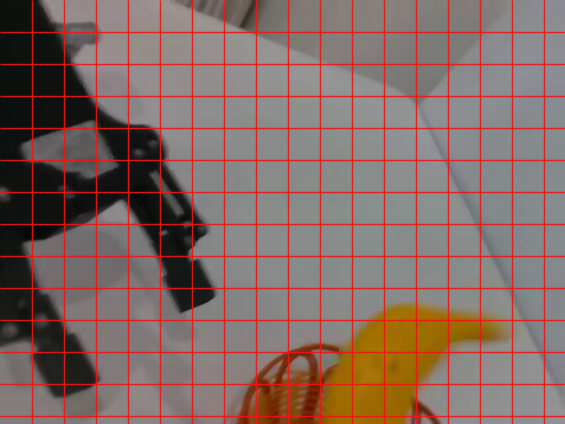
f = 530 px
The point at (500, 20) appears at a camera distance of fifty-six centimetres.
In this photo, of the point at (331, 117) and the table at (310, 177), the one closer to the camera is the table at (310, 177).
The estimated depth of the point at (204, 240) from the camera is thirty-two centimetres.
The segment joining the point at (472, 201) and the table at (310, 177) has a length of twenty centimetres.
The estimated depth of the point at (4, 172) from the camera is sixteen centimetres.
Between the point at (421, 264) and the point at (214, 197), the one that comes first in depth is the point at (214, 197).
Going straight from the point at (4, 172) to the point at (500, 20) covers fifty-four centimetres.
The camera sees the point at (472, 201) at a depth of fifty-three centimetres.
